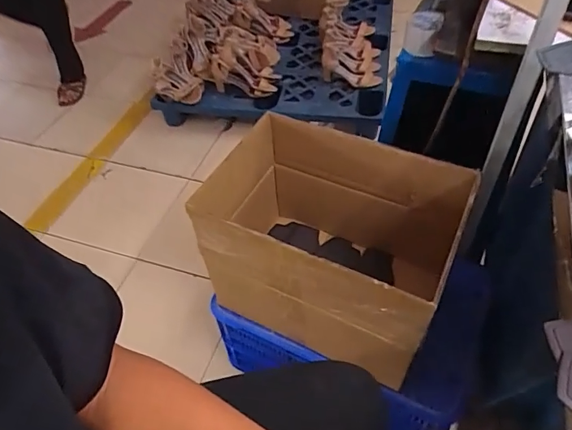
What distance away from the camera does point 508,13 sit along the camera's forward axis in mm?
808

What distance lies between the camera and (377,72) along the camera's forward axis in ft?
6.192

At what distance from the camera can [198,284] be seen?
1430 mm

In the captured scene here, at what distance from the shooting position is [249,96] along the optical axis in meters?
1.893

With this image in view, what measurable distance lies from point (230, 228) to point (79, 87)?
6.189 feet

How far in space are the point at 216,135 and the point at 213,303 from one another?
1064mm

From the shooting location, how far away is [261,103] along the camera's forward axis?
1884 mm

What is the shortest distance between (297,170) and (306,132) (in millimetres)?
128

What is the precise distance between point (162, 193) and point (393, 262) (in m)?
1.109

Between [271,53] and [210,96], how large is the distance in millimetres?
334

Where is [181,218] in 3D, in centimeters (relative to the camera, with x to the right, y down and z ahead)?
(-43.9, 1.3, 184.3)

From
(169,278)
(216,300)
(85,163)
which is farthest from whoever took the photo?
(85,163)

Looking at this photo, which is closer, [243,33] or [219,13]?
[243,33]

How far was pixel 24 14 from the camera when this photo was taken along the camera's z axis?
2.149m

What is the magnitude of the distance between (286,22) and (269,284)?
182.7cm

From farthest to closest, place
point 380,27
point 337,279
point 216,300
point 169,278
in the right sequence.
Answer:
point 380,27 → point 169,278 → point 216,300 → point 337,279

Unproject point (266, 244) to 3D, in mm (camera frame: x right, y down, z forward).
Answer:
(-32, 49, 733)

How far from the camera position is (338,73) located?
1.923 meters

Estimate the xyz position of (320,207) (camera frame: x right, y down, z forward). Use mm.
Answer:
(86, -19, 1089)

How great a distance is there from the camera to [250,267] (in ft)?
2.718

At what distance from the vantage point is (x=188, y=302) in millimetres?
1376

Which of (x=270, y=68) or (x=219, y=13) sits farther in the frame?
(x=219, y=13)
